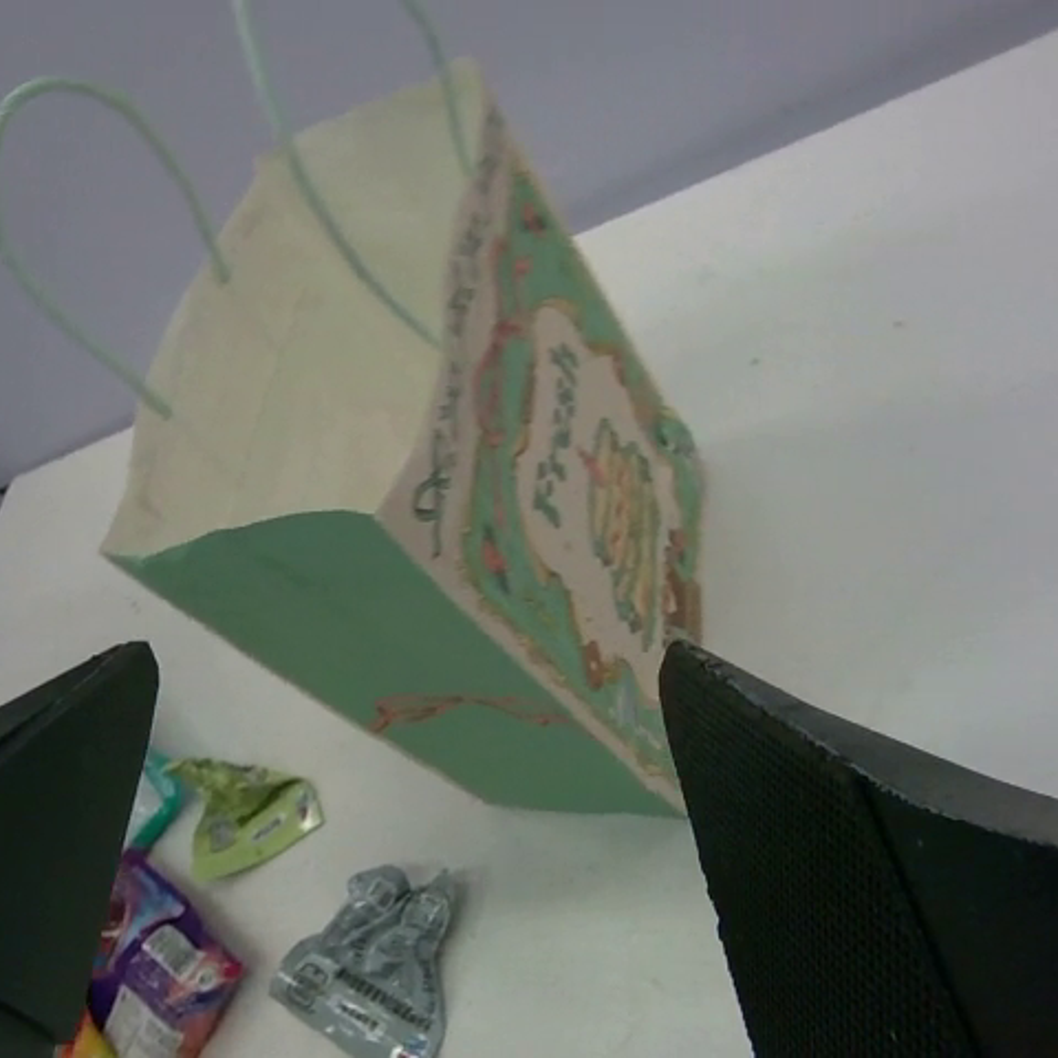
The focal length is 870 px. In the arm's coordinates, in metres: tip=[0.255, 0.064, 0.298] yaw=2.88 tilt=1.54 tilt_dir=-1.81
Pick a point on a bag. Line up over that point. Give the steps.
Bag: at (415, 474)
Where the gripper would land: (807, 962)
Offset right in the picture ≈ -0.017 m
Offset up in the picture ≈ 0.072 m
Picture right, in the arm's axes = (cos(yaw), sin(yaw)) = (cos(2.88), sin(2.88)) = (-0.966, 0.259)
Picture up, in the arm's axes = (-sin(yaw), cos(yaw)) = (-0.259, -0.966)
Move = offset right · picture right + offset up · picture up = -0.017 · (-0.966, 0.259) + 0.072 · (-0.259, -0.966) = (-0.002, -0.074) m
Goal = tip + move = (0.255, 0.064) + (-0.002, -0.074) = (0.253, -0.010) m
Length of the move = √((-0.002)² + (-0.074)²) = 0.074 m
Lined up before the move (within 0.02 m)? 0.074 ≥ 0.02, so no
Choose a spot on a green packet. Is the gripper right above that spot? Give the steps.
Green packet: at (263, 810)
Where the gripper would land: (807, 962)
Offset right in the picture ≈ -0.289 m
Offset up in the picture ≈ 0.118 m
Picture right, in the arm's axes = (cos(yaw), sin(yaw)) = (cos(2.88), sin(2.88)) = (-0.966, 0.259)
Picture up, in the arm's axes = (-sin(yaw), cos(yaw)) = (-0.259, -0.966)
Move = offset right · picture right + offset up · picture up = -0.289 · (-0.966, 0.259) + 0.118 · (-0.259, -0.966) = (0.249, -0.189) m
Goal = tip + move = (0.255, 0.064) + (0.249, -0.189) = (0.504, -0.125) m
Length of the move = √(0.249² + (-0.189)²) = 0.313 m
Lined up (within 0.02 m)? 0.313 ≥ 0.02, so no
